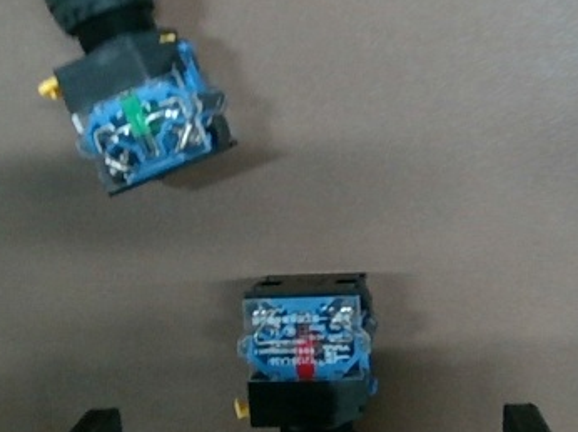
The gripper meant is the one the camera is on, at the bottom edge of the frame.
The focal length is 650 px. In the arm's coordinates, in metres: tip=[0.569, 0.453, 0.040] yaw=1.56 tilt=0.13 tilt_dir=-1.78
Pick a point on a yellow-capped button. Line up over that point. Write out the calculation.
Yellow-capped button: pixel (308, 422)
Spot straight below the gripper: (324, 393)
Offset right in the image ≈ -0.005 m
Offset up in the image ≈ -0.009 m
Image right, in the arm's axes = (cos(yaw), sin(yaw)) = (cos(1.56), sin(1.56)) = (0.011, 1.000)
Image up, in the arm's axes = (-sin(yaw), cos(yaw)) = (-1.000, 0.011)
Move = offset right · image right + offset up · image up = -0.005 · (0.011, 1.000) + (-0.009) · (-1.000, 0.011) = (0.009, -0.005) m
Goal = tip + move = (0.569, 0.453) + (0.009, -0.005) = (0.578, 0.448) m
Length of the move = √(0.009² + (-0.005)²) = 0.010 m
Lined up before moving (within 0.02 m)? 0.010 < 0.02, so yes
